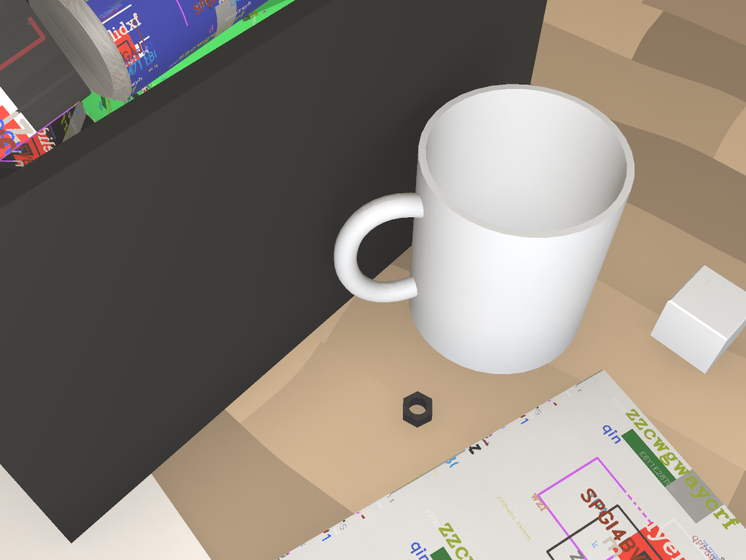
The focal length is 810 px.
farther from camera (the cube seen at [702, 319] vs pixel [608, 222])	cube seen at [702, 319]
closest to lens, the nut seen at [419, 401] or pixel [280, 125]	pixel [280, 125]
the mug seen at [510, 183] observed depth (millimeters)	390
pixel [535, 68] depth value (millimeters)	506
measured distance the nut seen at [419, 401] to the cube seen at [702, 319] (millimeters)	131
